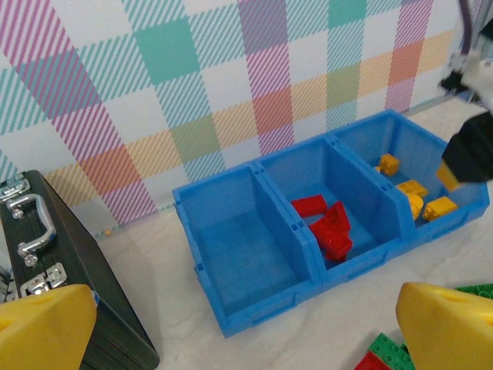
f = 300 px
After flipping this image so top swaps with bottom, is the green brick at pixel (389,352) on the left or right?
(a) left
(b) right
b
Splitting the image down the middle and listing items per half, on which half's list, left or right, does the green brick at pixel (389,352) appear?
(a) left
(b) right
b
If the black case at pixel (120,344) were pushed sideways toward the image's middle, would it go right or left?
(a) left
(b) right
b
